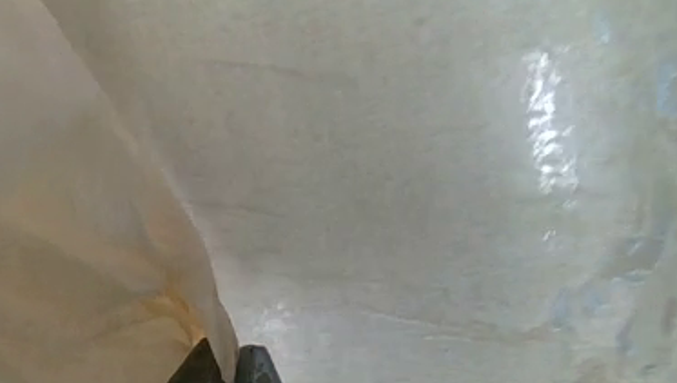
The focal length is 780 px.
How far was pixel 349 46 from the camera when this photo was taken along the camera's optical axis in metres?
0.172

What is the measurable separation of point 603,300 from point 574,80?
0.054 metres

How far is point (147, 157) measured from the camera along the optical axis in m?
0.174

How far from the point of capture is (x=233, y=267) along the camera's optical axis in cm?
18.2

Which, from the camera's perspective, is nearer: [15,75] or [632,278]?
[15,75]

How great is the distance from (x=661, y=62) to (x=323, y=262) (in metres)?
0.087

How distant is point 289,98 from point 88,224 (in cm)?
5.4

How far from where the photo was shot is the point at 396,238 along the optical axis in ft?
0.601

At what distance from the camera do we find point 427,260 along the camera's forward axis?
0.608 feet

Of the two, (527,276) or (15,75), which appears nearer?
(15,75)

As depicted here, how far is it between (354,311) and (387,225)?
2.2 centimetres

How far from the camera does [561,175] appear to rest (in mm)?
183

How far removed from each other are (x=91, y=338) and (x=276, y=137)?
66mm

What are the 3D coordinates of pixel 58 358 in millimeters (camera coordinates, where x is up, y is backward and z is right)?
(-40, -182, -68)

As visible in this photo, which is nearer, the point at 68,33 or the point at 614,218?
the point at 68,33

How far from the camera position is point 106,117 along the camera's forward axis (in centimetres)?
17.1

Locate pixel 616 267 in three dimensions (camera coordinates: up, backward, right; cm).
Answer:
(-1.8, -19.0, 6.5)

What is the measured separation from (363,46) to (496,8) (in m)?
0.029

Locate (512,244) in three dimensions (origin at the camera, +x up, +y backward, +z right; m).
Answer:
(-0.013, -0.186, 0.040)

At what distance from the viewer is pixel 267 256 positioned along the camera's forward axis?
0.182 metres

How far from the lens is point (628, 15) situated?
175 mm
